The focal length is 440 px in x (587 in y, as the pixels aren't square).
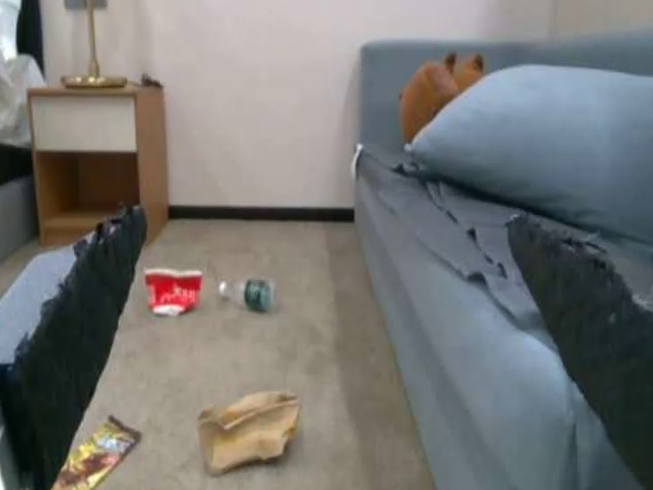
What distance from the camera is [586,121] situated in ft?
2.629

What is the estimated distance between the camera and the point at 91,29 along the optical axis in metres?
1.511

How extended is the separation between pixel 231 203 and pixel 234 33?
53.9cm

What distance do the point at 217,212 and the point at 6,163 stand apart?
2.608ft

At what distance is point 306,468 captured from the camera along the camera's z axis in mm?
756

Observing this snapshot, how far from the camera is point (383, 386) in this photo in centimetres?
96.6

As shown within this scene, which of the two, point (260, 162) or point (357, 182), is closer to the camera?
point (357, 182)

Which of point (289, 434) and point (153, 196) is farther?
point (153, 196)

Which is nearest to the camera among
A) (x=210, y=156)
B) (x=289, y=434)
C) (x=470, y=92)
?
(x=289, y=434)

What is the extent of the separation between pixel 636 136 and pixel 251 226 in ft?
4.380

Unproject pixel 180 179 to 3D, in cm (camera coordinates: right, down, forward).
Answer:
(-64.0, -21.4, 183.4)

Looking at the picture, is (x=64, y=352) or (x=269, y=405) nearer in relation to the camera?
(x=64, y=352)

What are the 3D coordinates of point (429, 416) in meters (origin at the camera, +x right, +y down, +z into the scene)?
(0.173, 0.219, 0.766)

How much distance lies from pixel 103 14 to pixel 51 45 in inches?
9.43

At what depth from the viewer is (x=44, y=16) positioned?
1659 millimetres

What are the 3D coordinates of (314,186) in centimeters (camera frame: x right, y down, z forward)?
(-5.8, -19.3, 188.0)

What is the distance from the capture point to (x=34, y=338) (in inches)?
2.60

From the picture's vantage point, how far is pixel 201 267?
1.433m

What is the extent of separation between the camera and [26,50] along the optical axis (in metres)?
1.606

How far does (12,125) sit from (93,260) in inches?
64.96

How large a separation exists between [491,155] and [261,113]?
1.158 metres

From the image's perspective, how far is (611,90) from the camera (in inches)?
33.70

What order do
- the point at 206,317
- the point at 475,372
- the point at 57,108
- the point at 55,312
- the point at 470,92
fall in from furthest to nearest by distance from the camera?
the point at 57,108, the point at 206,317, the point at 470,92, the point at 475,372, the point at 55,312
